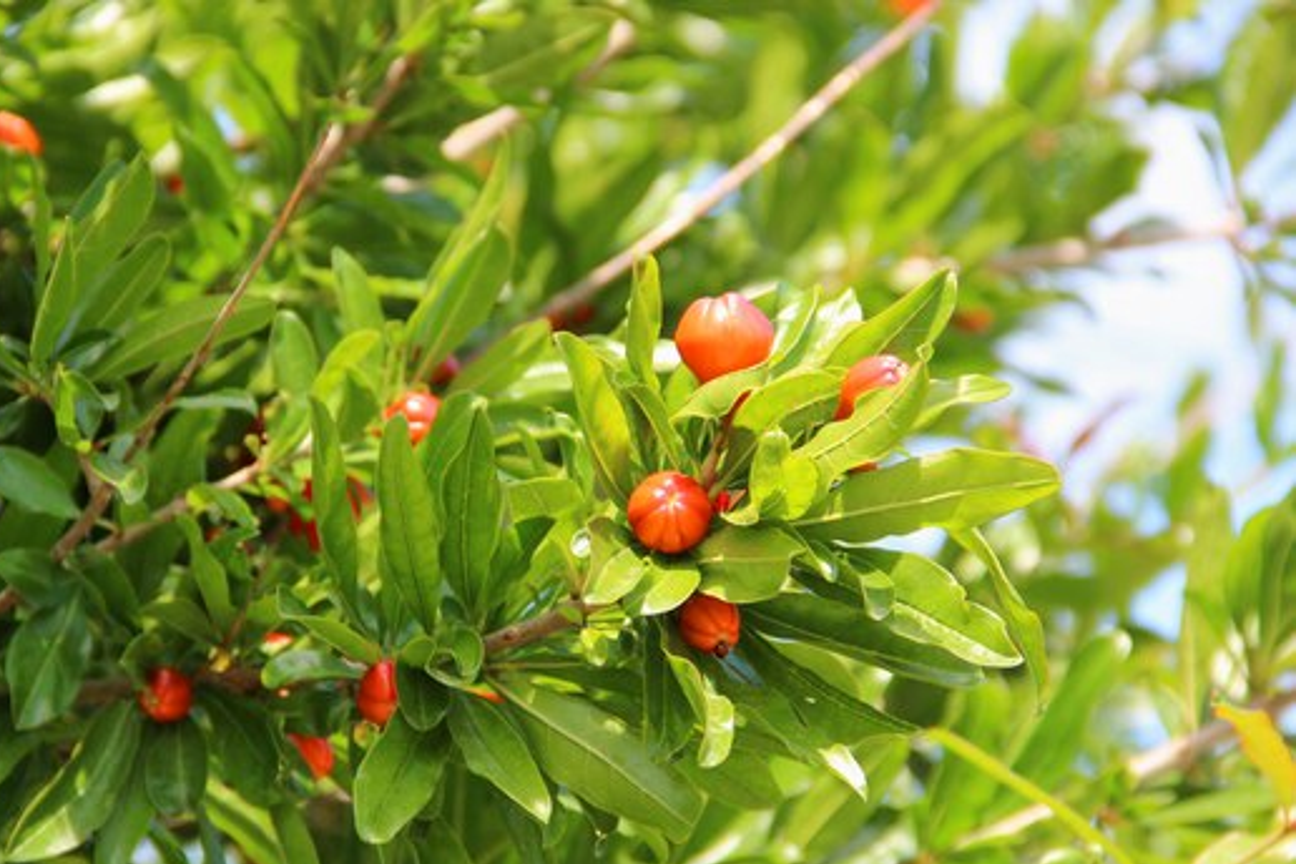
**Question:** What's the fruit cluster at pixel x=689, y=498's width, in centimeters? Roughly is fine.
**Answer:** Maybe 4 centimeters.

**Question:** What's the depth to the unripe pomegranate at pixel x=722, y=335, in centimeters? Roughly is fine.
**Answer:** That's 57 centimeters.

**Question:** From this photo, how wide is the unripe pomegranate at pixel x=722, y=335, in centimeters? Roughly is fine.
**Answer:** 2 centimeters wide.

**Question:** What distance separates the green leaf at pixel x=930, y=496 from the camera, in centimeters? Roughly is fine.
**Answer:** Somewhere near 55 centimeters.

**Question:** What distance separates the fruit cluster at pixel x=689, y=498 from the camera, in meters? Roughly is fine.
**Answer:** Estimated at 0.56 meters.

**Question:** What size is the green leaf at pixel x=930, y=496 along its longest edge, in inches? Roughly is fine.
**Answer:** That's around 2 inches.

